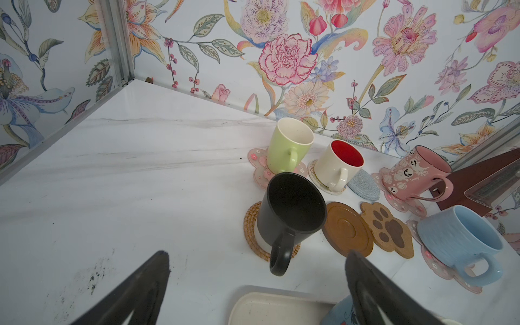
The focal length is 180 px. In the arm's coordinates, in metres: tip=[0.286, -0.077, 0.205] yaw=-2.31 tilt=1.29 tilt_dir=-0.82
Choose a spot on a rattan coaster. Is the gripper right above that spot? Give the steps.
Rattan coaster: pixel (250, 218)
Going straight down, the gripper lands at: (211, 323)
Error right in the image ≈ 0.045 m
Error up in the image ≈ 0.136 m
Image right, in the arm's axes = (cos(yaw), sin(yaw)) = (cos(-2.31), sin(-2.31)) = (-0.674, -0.739)
Image up, in the arm's axes = (-sin(yaw), cos(yaw)) = (0.739, -0.674)
Move = error right * image right + error up * image up = 0.045 * (-0.674, -0.739) + 0.136 * (0.739, -0.674) = (0.070, -0.125) m
Target = tip + move = (0.286, -0.077) + (0.070, -0.125) = (0.356, -0.202) m
Distance to move = sqrt(0.070^2 + (-0.125)^2) = 0.143 m
Lined up (within 0.02 m)? 0.143 >= 0.02, so no
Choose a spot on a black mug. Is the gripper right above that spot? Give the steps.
Black mug: pixel (293, 208)
Going straight down, the gripper lands at: (211, 323)
Error right in the image ≈ 0.105 m
Error up in the image ≈ 0.132 m
Image right, in the arm's axes = (cos(yaw), sin(yaw)) = (cos(-2.31), sin(-2.31)) = (-0.674, -0.739)
Image up, in the arm's axes = (-sin(yaw), cos(yaw)) = (0.739, -0.674)
Move = error right * image right + error up * image up = 0.105 * (-0.674, -0.739) + 0.132 * (0.739, -0.674) = (0.027, -0.167) m
Target = tip + move = (0.286, -0.077) + (0.027, -0.167) = (0.313, -0.244) m
Distance to move = sqrt(0.027^2 + (-0.167)^2) = 0.169 m
Lined up (within 0.02 m)? 0.169 >= 0.02, so no
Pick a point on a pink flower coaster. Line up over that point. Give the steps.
Pink flower coaster: pixel (257, 155)
Going straight down, the gripper lands at: (211, 323)
Error right in the image ≈ 0.061 m
Error up in the image ≈ 0.298 m
Image right, in the arm's axes = (cos(yaw), sin(yaw)) = (cos(-2.31), sin(-2.31)) = (-0.674, -0.739)
Image up, in the arm's axes = (-sin(yaw), cos(yaw)) = (0.739, -0.674)
Move = error right * image right + error up * image up = 0.061 * (-0.674, -0.739) + 0.298 * (0.739, -0.674) = (0.179, -0.246) m
Target = tip + move = (0.286, -0.077) + (0.179, -0.246) = (0.465, -0.323) m
Distance to move = sqrt(0.179^2 + (-0.246)^2) = 0.304 m
Lined up before the move (within 0.02 m)? 0.304 >= 0.02, so no
